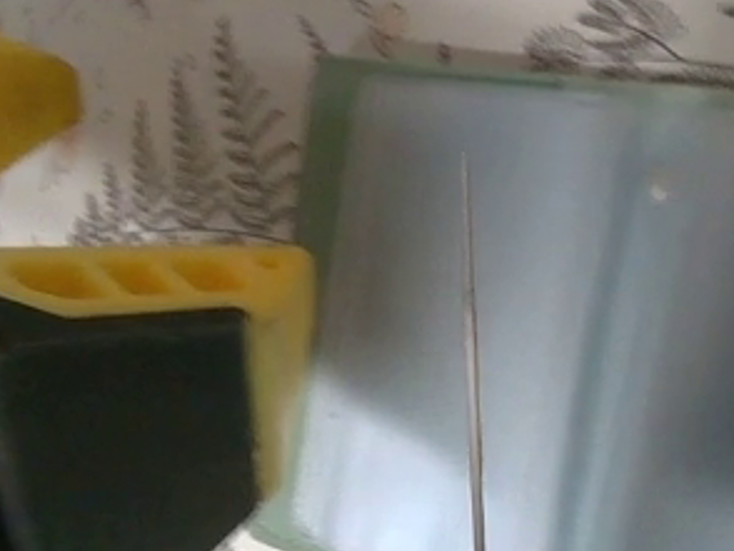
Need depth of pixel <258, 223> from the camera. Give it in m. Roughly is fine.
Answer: 0.23
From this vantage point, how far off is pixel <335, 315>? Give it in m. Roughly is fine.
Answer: 0.21
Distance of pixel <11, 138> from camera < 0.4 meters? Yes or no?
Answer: Yes.
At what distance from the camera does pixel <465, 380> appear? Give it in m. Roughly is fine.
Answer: 0.18
